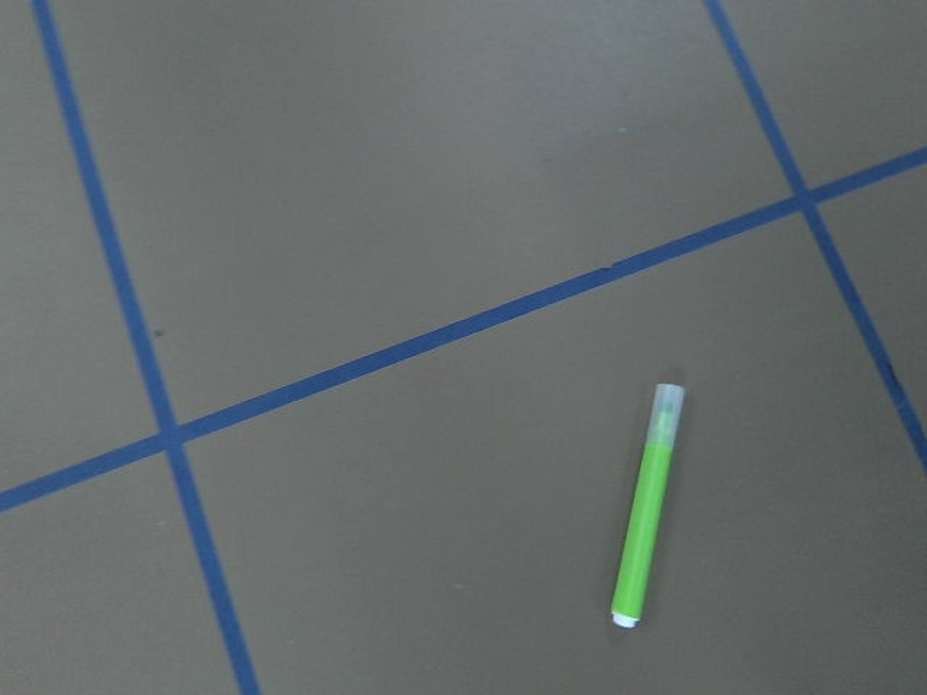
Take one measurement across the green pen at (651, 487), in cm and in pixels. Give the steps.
Real size ~ 13.5 cm
Edge pixels: (622, 626), (673, 385)
Apparent size = sqrt((673 - 622)**2 + (626 - 385)**2) = 246 px
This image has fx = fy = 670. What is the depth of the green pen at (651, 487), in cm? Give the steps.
Distance from the camera = focal length * real size / apparent size = 670 * 13.5 / 246 = 36.8 cm
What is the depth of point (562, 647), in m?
0.372
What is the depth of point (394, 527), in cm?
37.7
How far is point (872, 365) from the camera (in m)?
0.408
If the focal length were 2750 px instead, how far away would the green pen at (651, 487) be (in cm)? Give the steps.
Distance from the camera = focal length * real size / apparent size = 2750 * 13.5 / 246 = 150.9 cm
